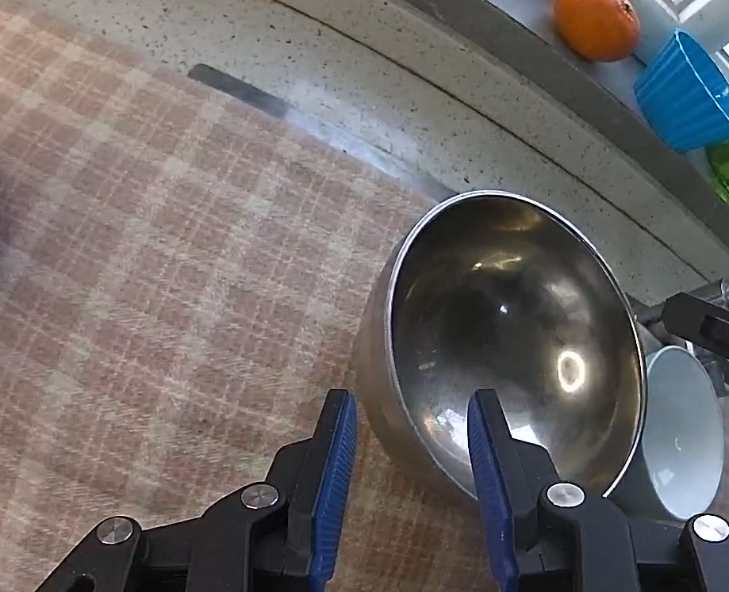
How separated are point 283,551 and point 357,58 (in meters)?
0.353

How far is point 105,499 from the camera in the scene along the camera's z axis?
168 millimetres

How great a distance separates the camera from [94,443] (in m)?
0.172

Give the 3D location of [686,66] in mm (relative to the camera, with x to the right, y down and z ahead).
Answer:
(251, -182, 293)

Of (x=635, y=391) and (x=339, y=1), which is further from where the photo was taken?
(x=339, y=1)

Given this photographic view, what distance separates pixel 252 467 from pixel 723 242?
0.513 meters

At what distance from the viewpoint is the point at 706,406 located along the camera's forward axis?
0.865 feet

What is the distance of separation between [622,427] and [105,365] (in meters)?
0.233

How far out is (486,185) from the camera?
357 millimetres

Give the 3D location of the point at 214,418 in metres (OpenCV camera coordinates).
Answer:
(-0.064, 0.052, 0.196)

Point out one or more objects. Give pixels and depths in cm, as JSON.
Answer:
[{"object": "white bowl", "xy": [679, 441], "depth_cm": 26.5}, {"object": "plaid cloth", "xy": [104, 306], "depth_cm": 19.0}, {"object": "large steel bowl", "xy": [500, 338], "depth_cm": 22.8}]

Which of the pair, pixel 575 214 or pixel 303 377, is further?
pixel 575 214

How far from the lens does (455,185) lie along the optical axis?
34.4 cm

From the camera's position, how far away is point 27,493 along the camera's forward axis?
15.4 cm

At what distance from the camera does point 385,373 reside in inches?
6.22

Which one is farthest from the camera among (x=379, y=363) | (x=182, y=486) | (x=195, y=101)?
(x=195, y=101)

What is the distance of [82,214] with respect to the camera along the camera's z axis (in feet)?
0.646

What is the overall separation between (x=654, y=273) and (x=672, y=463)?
0.756ft
